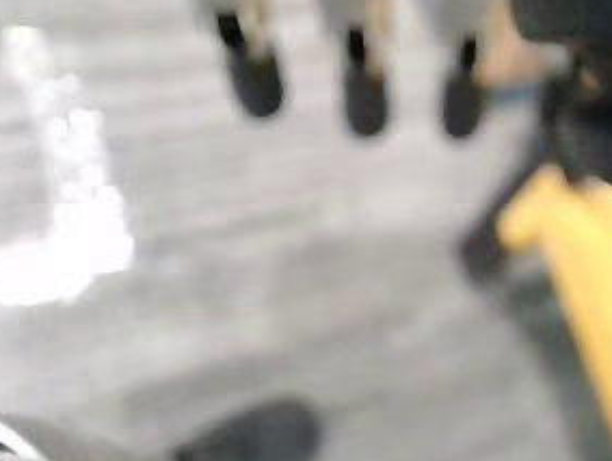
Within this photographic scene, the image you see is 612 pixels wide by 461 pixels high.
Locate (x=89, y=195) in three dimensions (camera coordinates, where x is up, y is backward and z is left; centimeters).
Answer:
(2.8, -57.6, 17.8)

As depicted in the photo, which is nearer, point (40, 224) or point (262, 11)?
point (262, 11)

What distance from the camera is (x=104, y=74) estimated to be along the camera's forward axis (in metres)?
0.624

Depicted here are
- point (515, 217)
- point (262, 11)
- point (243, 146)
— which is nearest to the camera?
point (262, 11)

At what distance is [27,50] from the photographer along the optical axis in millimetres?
622

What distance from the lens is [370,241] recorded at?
1.945ft

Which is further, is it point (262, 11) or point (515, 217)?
point (515, 217)

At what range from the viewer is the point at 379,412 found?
0.535 meters

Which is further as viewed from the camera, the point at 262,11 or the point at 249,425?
the point at 249,425

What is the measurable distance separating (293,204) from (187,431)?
213 millimetres

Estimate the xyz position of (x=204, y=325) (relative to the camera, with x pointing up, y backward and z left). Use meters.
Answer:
(-0.079, -0.544, 0.081)

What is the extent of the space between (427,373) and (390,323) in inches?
2.11

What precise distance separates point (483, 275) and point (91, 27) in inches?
16.94

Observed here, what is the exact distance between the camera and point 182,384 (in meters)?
0.524

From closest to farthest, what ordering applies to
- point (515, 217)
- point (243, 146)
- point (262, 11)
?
1. point (262, 11)
2. point (515, 217)
3. point (243, 146)

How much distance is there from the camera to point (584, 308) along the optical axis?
0.428 metres

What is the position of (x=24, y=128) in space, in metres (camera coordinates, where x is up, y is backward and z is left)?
(0.084, -0.592, 0.235)

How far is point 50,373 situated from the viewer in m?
0.516

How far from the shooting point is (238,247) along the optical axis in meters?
0.574

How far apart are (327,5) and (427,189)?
1.575ft

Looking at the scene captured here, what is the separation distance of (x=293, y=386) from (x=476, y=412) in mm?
161

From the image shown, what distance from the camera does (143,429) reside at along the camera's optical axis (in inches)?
19.98

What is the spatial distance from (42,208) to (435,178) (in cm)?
34.7
